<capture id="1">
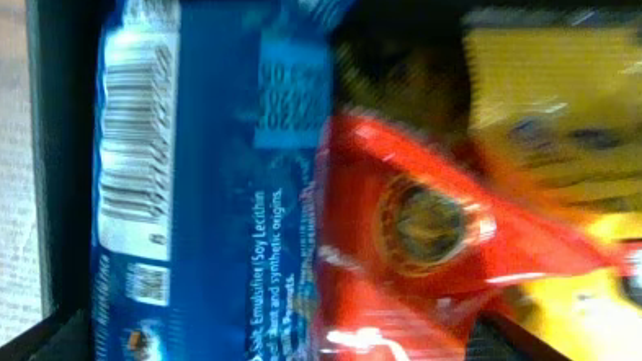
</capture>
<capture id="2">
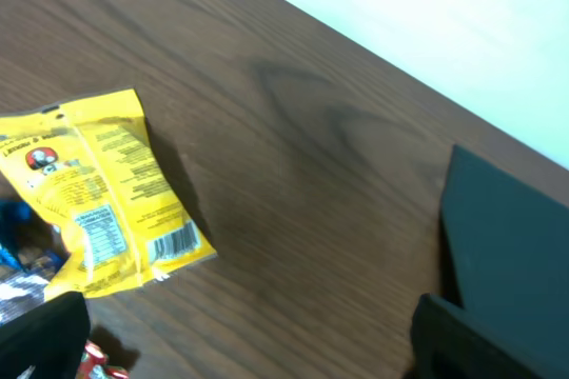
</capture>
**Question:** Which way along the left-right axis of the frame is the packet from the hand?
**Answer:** left

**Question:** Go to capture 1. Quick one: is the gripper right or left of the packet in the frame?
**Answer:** right

